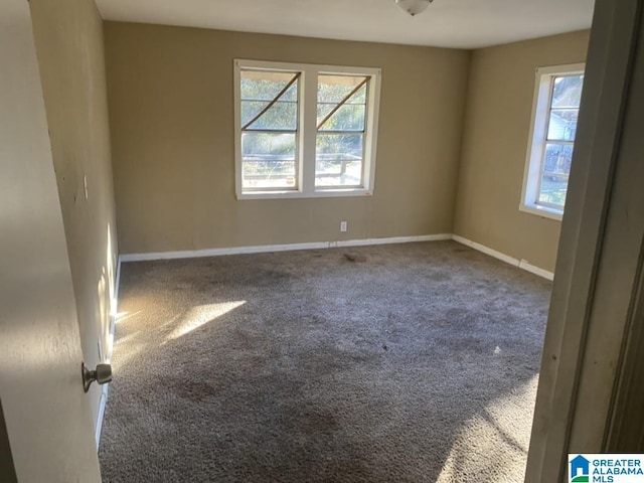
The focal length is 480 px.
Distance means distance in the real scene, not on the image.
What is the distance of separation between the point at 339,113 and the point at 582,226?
16.3ft

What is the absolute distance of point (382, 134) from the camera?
5.61m

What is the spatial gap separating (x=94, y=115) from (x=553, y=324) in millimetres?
3194

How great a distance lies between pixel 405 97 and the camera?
560 cm

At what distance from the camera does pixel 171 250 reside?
5.16 m

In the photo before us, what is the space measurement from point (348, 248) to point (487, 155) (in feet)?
6.42

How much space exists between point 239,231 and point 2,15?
15.3 ft

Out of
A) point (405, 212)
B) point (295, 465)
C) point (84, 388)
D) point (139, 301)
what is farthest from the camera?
point (405, 212)

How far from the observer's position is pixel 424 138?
5.82 metres

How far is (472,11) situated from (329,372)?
2.97 metres

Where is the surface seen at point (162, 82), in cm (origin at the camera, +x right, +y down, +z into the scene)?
(-158, -158, 473)

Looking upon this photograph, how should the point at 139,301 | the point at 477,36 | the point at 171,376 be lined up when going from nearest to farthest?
1. the point at 171,376
2. the point at 139,301
3. the point at 477,36

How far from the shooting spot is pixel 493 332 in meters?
3.59

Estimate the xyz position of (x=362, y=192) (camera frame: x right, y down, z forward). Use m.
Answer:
(0.49, -0.59, 5.74)

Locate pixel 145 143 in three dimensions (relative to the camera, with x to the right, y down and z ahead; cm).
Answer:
(-179, -99, 482)

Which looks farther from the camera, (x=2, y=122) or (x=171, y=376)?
(x=171, y=376)

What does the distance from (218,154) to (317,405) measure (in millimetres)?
3245

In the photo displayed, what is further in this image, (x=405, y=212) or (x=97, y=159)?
(x=405, y=212)

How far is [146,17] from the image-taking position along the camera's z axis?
169 inches

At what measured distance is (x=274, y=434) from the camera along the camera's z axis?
7.71 ft

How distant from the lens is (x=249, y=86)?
5.08 metres

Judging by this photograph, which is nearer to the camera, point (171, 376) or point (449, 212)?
point (171, 376)

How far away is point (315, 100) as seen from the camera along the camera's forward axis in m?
5.23
